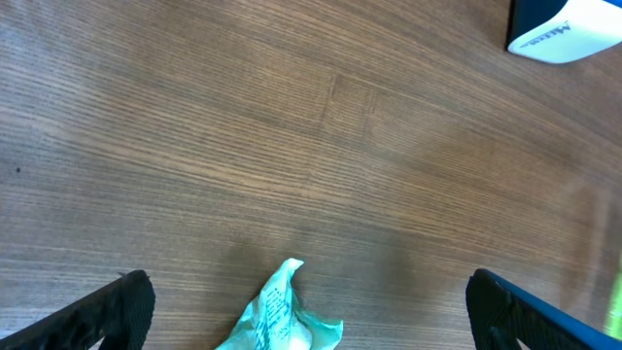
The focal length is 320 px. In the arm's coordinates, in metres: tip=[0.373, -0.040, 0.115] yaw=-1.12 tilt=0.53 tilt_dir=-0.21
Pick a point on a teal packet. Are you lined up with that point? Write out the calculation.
Teal packet: pixel (277, 326)
Spot straight below the gripper: (246, 216)
Offset right in the picture ≈ 0.013 m
Offset up in the picture ≈ -0.061 m
Picture right, in the arm's axes = (cos(yaw), sin(yaw)) = (cos(-1.12), sin(-1.12)) = (0.436, -0.900)
Picture up, in the arm's axes = (-sin(yaw), cos(yaw)) = (0.900, 0.436)
Move = offset right × picture right + offset up × picture up = 0.013 × (0.436, -0.900) + (-0.061) × (0.900, 0.436) = (-0.049, -0.038) m
Target = tip + move = (0.373, -0.040) + (-0.049, -0.038) = (0.324, -0.078) m
Distance to move = √((-0.049)² + (-0.038)²) = 0.062 m
Lined up (within 0.02 m)? 0.062 ≥ 0.02, so no
